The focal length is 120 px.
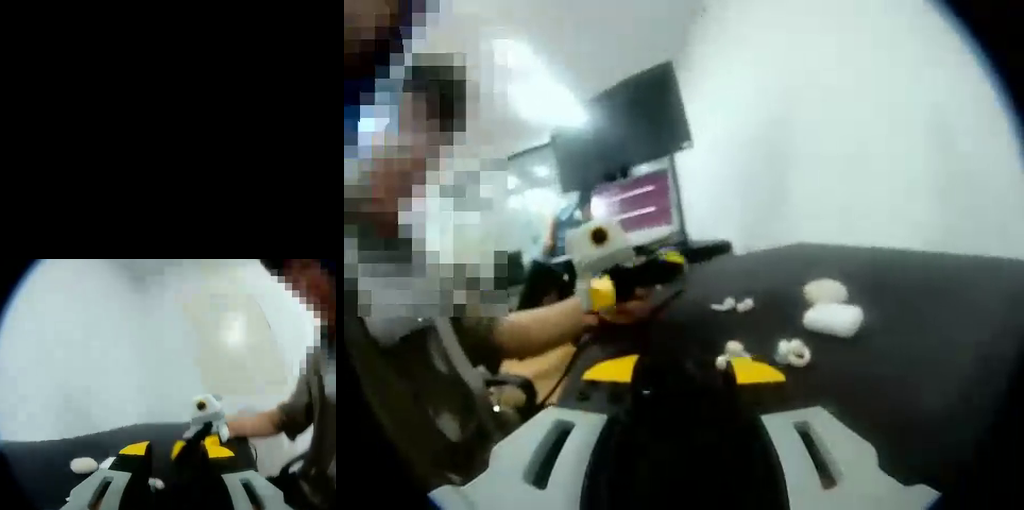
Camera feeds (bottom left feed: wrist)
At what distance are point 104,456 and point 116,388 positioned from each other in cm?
56.4

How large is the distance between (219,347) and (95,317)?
34.28 inches

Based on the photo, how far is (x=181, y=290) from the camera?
0.84m

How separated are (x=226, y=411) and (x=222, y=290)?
3.161ft

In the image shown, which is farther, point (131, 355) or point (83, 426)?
point (131, 355)

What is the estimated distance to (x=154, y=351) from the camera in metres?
0.90

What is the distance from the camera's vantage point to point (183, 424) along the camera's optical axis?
0.67 metres

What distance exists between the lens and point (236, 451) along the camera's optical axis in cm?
20.9

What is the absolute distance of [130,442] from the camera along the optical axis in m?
0.38

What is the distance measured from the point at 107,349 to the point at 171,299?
681 millimetres

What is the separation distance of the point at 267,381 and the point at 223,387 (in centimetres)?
32.3

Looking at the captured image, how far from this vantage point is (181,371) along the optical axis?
2.664 ft

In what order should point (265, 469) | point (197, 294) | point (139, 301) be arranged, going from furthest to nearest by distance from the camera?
point (139, 301)
point (197, 294)
point (265, 469)

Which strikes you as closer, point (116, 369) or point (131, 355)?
point (116, 369)

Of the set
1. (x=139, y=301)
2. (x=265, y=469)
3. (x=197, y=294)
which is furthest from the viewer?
(x=139, y=301)

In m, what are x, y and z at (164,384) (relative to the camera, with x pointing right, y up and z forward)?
(-0.024, -0.002, 0.851)

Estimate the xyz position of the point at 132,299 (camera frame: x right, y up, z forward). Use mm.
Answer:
(-376, 860, 971)

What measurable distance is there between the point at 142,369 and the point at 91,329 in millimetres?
505

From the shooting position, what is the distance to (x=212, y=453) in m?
0.08

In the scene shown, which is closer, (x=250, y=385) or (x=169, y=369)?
(x=250, y=385)

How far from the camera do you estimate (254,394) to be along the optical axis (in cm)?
63.0

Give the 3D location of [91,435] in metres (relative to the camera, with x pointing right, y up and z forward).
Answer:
(-0.382, -0.246, 0.474)

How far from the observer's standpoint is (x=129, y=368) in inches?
35.45
